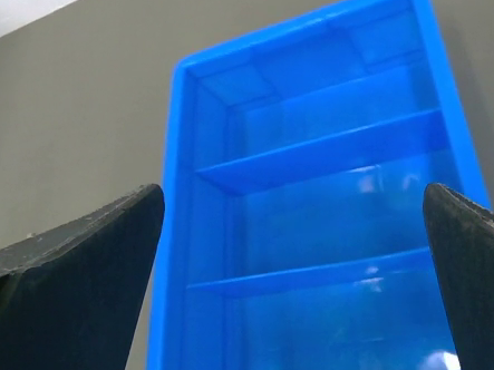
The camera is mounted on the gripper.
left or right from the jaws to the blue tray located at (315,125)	Right.
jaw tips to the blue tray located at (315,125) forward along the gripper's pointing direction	165 mm.
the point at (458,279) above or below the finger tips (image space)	Below.
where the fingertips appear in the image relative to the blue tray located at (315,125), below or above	Below.
